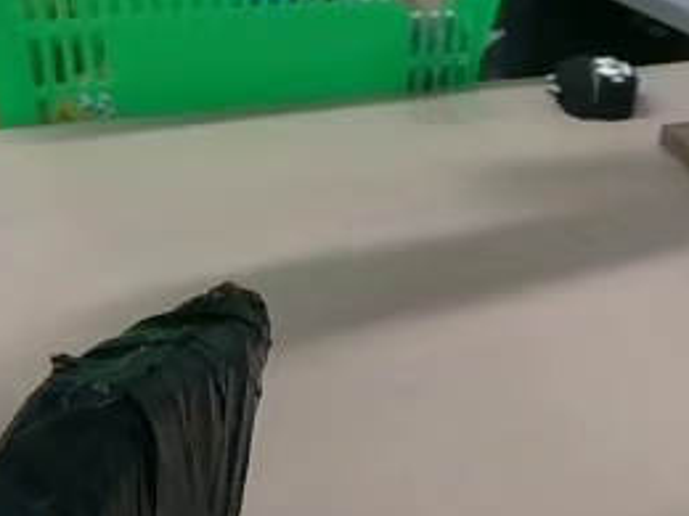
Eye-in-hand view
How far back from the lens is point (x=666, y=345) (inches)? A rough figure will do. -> 18 inches
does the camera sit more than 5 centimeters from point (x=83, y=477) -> Yes
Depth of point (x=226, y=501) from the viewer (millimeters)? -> 92 millimeters
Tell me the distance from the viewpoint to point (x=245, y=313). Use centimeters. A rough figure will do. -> 11 centimeters
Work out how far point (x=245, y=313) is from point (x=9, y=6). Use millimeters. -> 565 millimeters
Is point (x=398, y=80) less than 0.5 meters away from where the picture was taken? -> No
